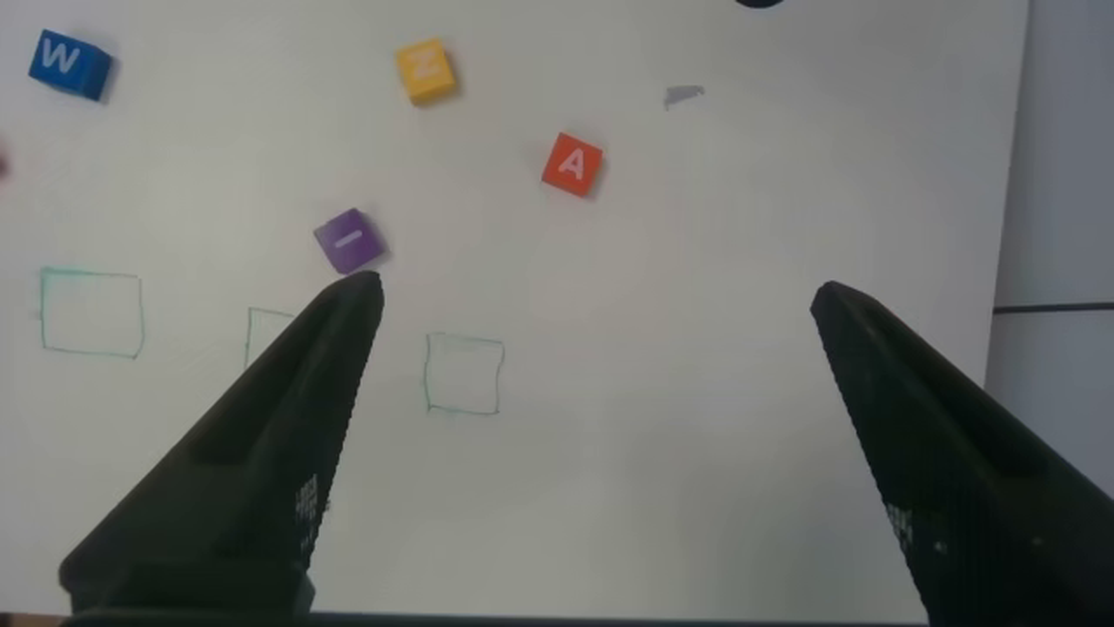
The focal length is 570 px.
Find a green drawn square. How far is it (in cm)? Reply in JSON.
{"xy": [72, 319], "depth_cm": 34.1}
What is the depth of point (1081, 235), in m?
0.359
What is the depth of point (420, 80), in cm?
34.5
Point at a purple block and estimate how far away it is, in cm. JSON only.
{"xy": [350, 241], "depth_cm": 34.1}
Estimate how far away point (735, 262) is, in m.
0.380
